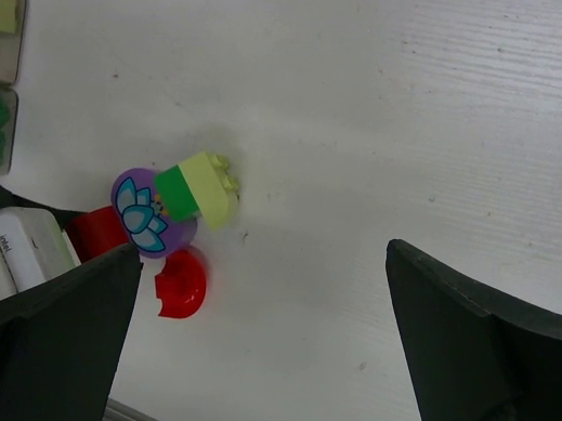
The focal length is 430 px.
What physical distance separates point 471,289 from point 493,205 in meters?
0.171

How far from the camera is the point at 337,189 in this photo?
0.901 feet

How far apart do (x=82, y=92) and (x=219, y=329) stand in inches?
8.26

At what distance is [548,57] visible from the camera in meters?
0.224

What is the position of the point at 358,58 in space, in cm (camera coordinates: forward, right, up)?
(25.4, 4.7, 9.1)

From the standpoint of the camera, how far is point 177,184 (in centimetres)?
26.7

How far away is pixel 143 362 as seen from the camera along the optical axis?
35.7 cm

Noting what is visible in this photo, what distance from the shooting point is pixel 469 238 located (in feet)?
0.836

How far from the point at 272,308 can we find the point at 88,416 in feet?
0.662

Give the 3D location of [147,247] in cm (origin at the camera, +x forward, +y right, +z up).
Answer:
(28.7, -8.9, -2.5)

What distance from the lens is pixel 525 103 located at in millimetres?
231

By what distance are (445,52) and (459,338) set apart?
0.197m

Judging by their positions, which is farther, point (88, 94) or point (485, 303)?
point (88, 94)

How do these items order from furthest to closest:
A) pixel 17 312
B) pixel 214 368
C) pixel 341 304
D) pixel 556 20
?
pixel 214 368 > pixel 341 304 > pixel 556 20 > pixel 17 312

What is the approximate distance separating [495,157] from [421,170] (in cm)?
4.1

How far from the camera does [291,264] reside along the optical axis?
29.5 centimetres

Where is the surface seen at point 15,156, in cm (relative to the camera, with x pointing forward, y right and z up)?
(35.8, -22.6, 4.6)

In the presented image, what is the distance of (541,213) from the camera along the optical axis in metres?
0.240

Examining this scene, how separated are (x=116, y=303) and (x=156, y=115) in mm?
207

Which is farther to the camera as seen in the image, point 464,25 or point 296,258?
point 296,258

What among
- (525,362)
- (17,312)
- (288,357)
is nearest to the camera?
(525,362)

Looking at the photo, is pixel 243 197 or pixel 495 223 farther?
pixel 243 197

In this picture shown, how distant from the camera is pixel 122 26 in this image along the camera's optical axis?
0.990ft
